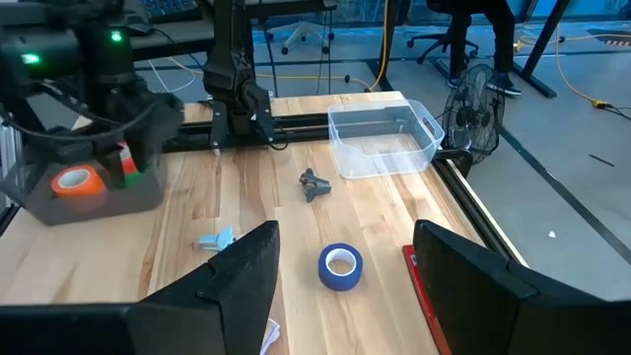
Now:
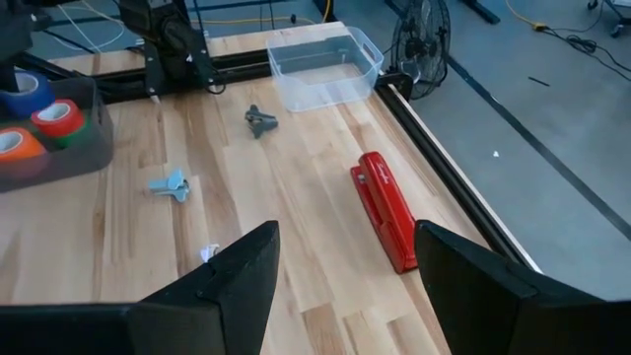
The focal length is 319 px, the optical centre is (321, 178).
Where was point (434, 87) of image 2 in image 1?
[485, 156]
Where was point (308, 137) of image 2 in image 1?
[360, 206]
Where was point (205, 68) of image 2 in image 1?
[267, 127]
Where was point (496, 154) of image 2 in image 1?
[552, 234]
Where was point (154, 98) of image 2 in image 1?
[216, 150]
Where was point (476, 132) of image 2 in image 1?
[530, 208]
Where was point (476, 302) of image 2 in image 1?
on the gripper
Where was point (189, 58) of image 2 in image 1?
[254, 117]
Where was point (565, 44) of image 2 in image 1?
[629, 124]
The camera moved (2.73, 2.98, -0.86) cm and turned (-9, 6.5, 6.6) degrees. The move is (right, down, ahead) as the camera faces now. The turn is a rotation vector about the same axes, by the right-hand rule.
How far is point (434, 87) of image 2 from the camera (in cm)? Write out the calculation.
In image 1: (485, 156)
Lens distortion: small
With the camera's turn undone = (485, 156) rotated by (9, -6.5, -6.6) degrees = (439, 91)
Shift in x = 439 − 434 = 5 px, too small to triangulate
Depth by eye ≈ 208.3 cm
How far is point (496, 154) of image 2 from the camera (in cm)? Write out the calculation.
In image 1: (552, 234)
Lens distortion: small
With the camera's turn undone = (552, 234) rotated by (9, -6.5, -6.6) degrees = (501, 159)
Shift in x = 501 − 496 = 5 px, too small to triangulate
Depth by eye ≈ 176.8 cm
